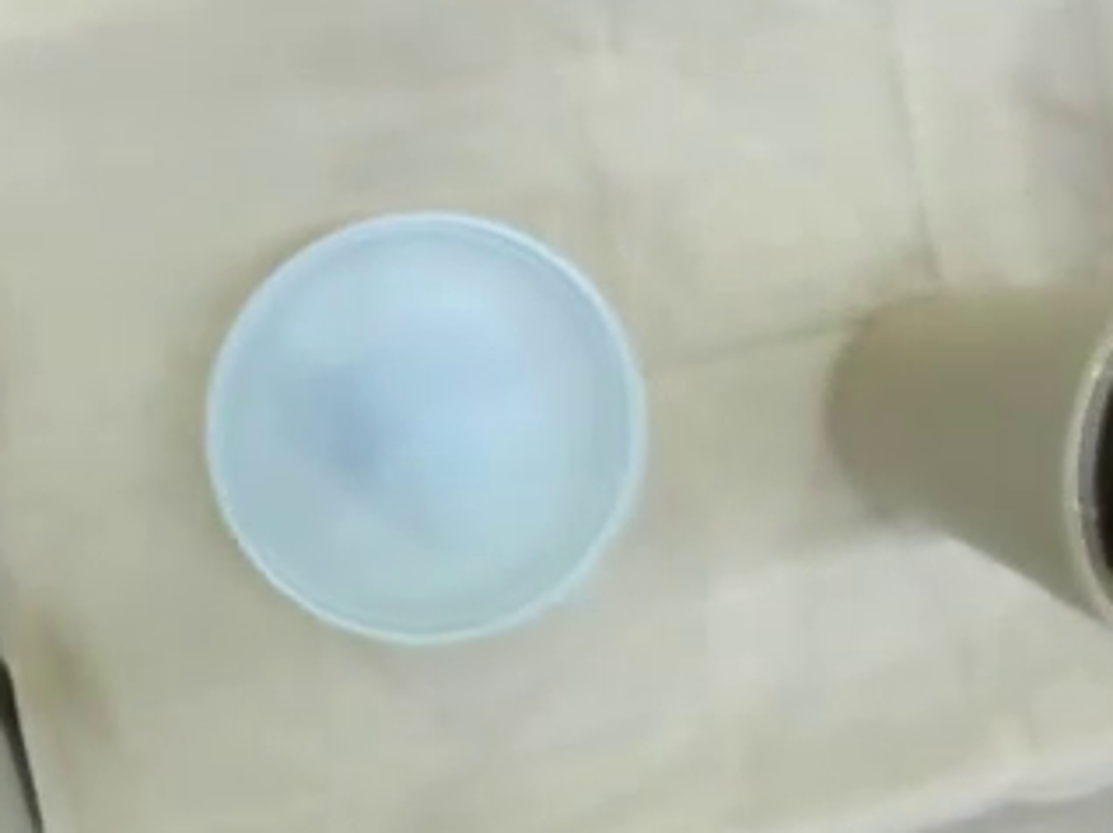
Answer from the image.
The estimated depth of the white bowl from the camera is 37.3 centimetres.
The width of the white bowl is 12.8 centimetres.
